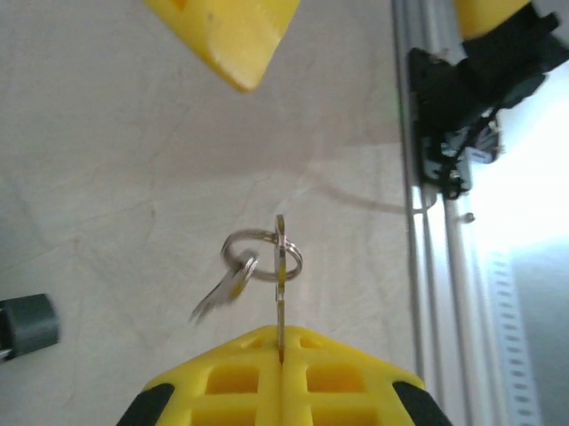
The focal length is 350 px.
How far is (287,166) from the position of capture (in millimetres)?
324

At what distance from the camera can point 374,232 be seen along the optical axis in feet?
1.096

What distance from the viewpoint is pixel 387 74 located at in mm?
432

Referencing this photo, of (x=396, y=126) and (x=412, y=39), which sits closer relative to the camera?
(x=396, y=126)

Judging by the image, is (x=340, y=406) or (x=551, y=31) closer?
(x=340, y=406)

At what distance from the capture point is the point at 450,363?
0.310m

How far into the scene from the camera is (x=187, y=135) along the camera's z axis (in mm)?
297

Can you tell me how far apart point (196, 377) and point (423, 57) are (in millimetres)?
504

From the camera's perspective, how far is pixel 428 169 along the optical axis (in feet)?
1.256

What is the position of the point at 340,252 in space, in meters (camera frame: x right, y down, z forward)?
(0.055, 0.034, 0.311)

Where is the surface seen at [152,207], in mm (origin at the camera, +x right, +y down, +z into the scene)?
(-96, -5, 264)

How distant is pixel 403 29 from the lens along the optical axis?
483 millimetres

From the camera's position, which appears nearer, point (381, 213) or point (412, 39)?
point (381, 213)

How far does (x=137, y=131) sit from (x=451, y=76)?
1.061 feet

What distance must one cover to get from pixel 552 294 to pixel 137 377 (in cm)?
44.0

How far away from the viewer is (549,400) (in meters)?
0.338

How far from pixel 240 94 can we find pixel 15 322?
0.251m
